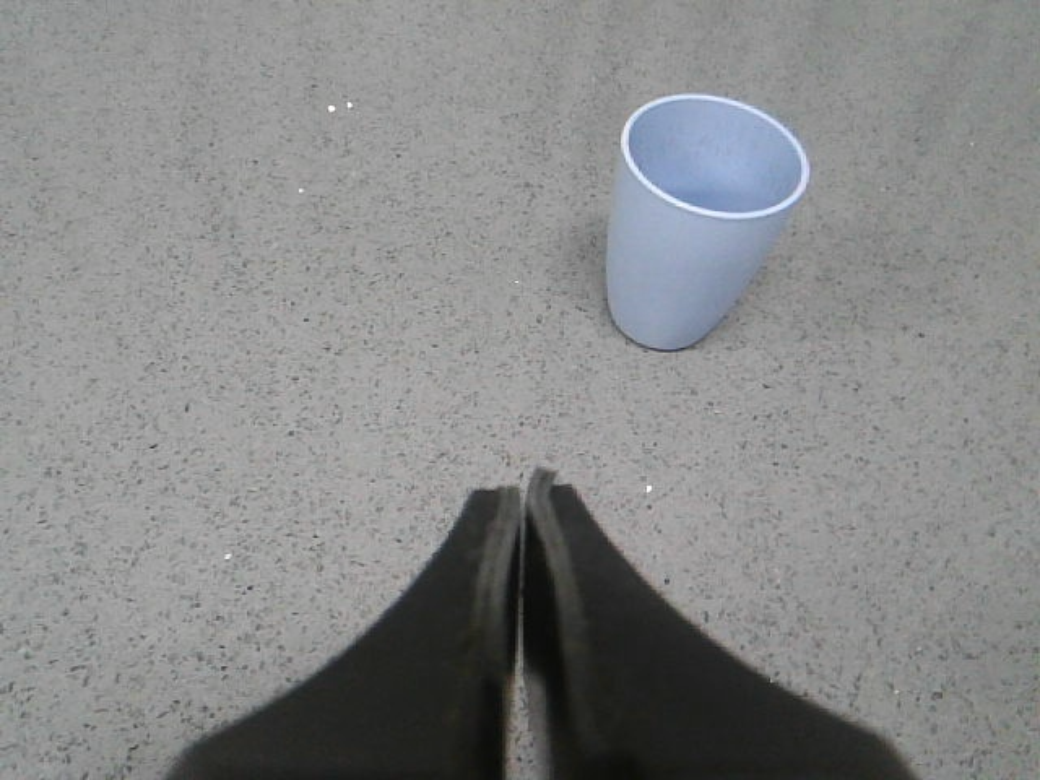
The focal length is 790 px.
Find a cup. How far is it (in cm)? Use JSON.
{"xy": [712, 174], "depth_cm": 38.1}
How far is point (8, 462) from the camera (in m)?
0.339
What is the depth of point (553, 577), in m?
0.091
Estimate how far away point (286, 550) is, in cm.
32.6
